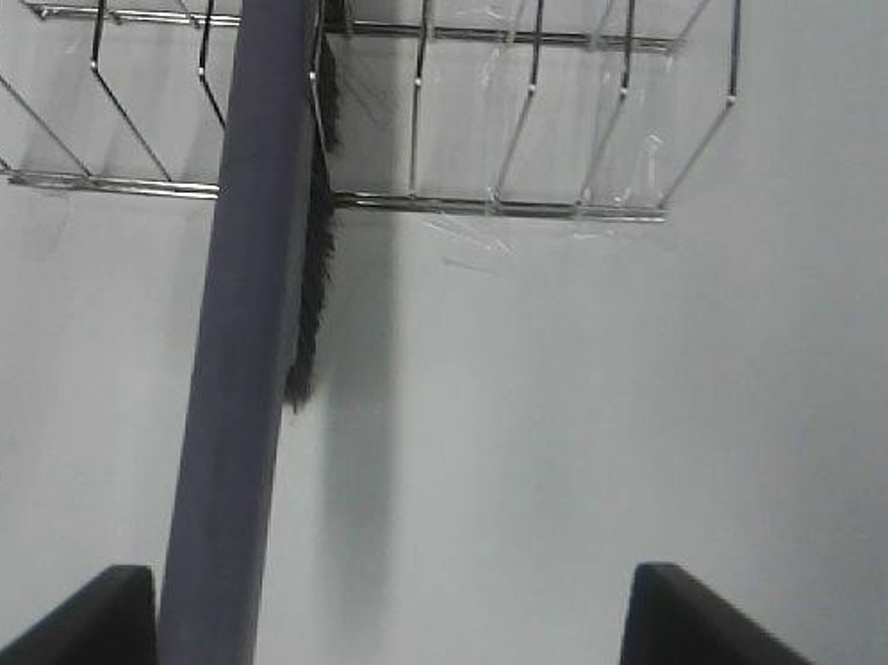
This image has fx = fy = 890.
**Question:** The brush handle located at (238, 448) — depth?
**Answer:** 27.0 cm

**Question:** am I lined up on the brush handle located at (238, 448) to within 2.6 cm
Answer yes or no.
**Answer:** no

